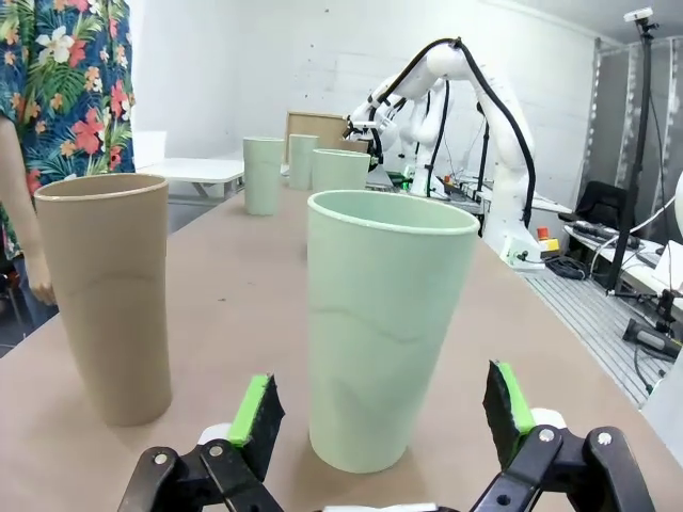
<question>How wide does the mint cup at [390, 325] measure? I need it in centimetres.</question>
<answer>7.3 cm wide.</answer>
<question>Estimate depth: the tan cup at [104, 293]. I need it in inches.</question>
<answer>The tan cup at [104, 293] sits about 7.3 in away.</answer>
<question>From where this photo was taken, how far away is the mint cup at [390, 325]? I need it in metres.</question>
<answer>The mint cup at [390, 325] sits about 0.177 m away.</answer>
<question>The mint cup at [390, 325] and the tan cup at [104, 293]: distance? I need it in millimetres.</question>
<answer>That's roughly 155 mm.</answer>
